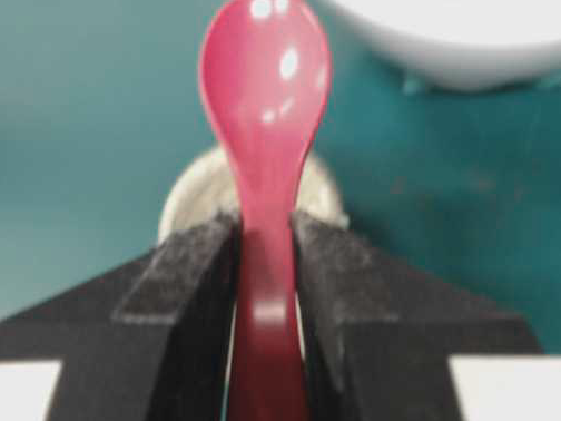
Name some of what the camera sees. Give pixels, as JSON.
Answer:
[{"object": "spoon", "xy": [263, 94]}]

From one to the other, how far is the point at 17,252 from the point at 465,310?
0.230 meters

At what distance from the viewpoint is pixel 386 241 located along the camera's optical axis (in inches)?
10.57

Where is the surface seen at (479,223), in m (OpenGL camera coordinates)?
(0.074, -0.005, -0.268)

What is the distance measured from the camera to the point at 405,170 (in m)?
0.284

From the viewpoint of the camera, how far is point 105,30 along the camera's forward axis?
1.141ft

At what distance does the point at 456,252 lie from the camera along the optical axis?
0.263 m

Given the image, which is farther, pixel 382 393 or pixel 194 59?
pixel 194 59

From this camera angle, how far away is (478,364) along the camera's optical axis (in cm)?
7.9

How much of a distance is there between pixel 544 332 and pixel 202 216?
12.4 cm

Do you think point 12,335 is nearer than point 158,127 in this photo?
Yes

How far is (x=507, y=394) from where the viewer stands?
74mm

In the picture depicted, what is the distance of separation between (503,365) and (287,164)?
0.095 metres

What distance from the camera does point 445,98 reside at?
0.302 metres

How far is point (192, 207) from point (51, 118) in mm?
103

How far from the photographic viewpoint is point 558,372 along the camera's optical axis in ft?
0.253

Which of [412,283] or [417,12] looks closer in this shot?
[412,283]

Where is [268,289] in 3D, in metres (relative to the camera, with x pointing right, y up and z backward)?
(-0.002, -0.017, -0.153)
